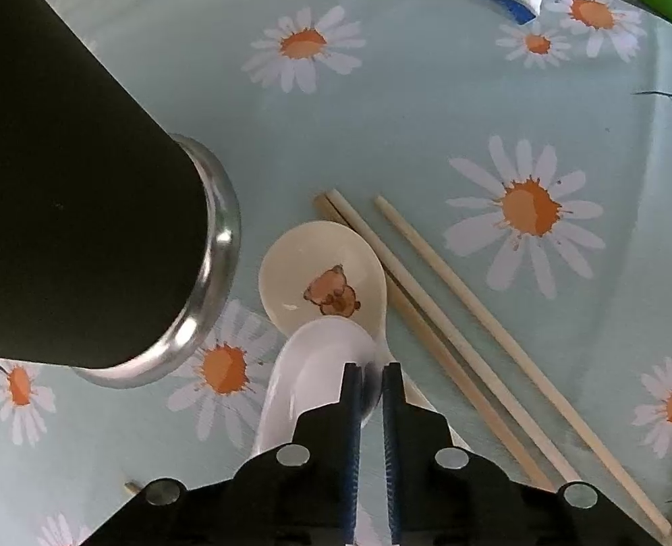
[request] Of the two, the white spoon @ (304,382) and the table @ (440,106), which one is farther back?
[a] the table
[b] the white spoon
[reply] a
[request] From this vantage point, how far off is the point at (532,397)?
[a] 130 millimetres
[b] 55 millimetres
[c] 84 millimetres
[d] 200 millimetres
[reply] a
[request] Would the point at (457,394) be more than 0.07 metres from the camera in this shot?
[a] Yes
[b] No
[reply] a
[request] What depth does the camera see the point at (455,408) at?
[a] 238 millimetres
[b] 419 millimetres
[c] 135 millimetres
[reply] c
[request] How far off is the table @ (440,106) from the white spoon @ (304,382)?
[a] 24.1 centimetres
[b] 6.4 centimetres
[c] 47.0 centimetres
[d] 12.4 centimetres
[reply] d
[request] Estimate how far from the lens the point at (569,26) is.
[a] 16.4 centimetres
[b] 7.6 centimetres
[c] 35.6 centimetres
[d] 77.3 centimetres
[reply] a
